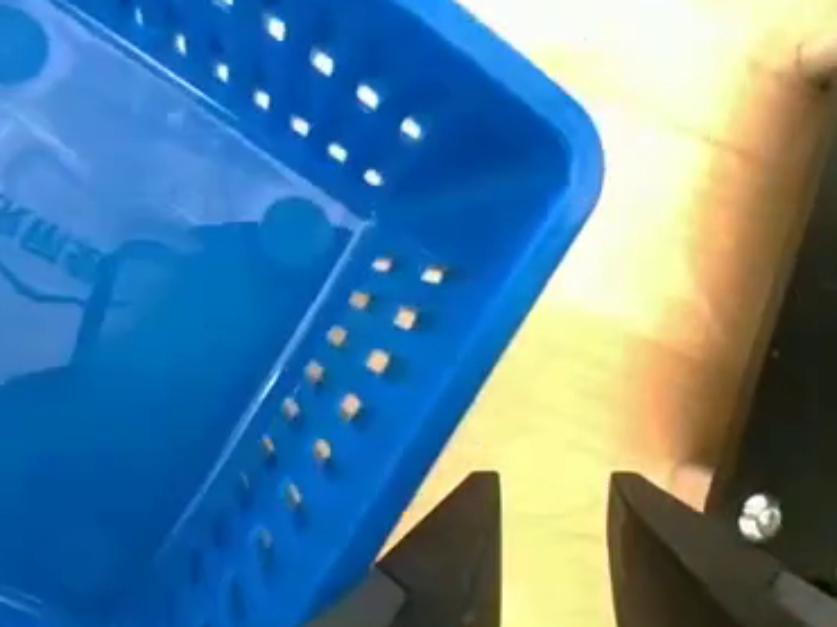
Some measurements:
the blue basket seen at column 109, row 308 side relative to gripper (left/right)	left
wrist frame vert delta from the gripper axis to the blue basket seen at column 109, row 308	up by 0.8 inches
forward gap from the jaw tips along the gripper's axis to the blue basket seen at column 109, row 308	1.2 inches
